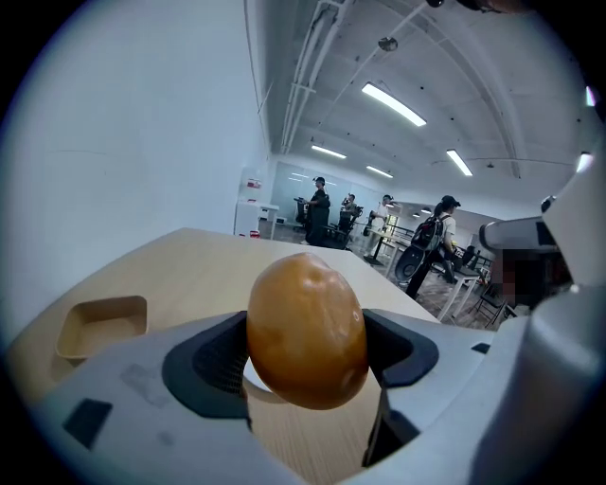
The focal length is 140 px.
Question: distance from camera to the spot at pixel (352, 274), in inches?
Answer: Roughly 22.3 in.

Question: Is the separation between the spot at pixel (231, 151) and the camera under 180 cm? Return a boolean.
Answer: True

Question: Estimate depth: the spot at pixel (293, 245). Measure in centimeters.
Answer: Roughly 77.2 cm.

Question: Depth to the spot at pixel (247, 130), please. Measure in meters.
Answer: Roughly 1.308 m.

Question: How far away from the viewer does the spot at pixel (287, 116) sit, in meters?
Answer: Roughly 2.279 m.

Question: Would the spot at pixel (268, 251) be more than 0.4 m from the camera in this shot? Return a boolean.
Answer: True

